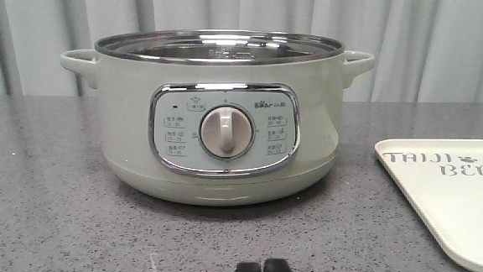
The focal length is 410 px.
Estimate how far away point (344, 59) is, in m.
0.39
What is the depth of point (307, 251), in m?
0.33
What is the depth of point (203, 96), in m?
0.31
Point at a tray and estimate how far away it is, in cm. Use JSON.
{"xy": [470, 188], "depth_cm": 42.3}
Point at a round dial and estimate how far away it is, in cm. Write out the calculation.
Position in the image: (226, 128)
Edges: (200, 131), (251, 131)
Size in pixels = 251 - 200 = 51 px
True size: about 3.9 cm
Depth = focal length * true size / size in pixels = 410 * 3.9 / 51 = 31.4 cm
